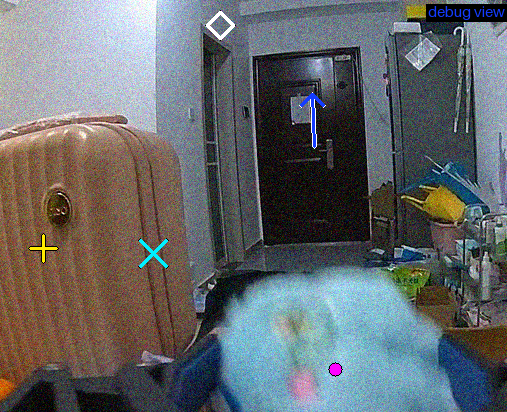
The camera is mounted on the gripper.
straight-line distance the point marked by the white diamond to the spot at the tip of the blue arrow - 1.31 m
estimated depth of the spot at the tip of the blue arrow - 4.50 m
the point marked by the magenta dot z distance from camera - 0.11 m
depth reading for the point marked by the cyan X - 0.34 m
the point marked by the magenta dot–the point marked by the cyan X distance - 0.25 m
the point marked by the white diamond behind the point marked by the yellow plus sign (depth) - 3.44 m
